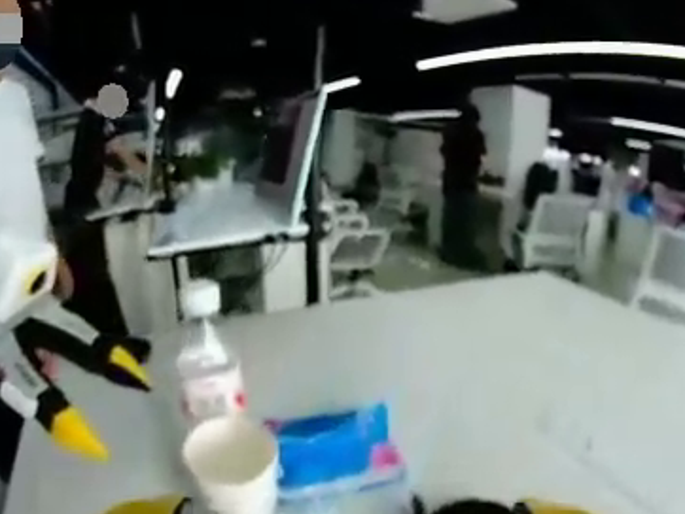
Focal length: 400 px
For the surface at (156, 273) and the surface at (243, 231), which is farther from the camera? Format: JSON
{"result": "surface at (156, 273)"}
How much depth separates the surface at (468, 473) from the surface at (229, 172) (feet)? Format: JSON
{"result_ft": 9.1}
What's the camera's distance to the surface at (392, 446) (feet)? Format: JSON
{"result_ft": 1.1}
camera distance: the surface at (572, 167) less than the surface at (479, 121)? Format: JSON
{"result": true}
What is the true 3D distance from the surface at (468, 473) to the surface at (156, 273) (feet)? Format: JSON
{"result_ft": 5.7}
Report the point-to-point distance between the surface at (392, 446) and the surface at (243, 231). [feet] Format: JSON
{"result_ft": 1.4}
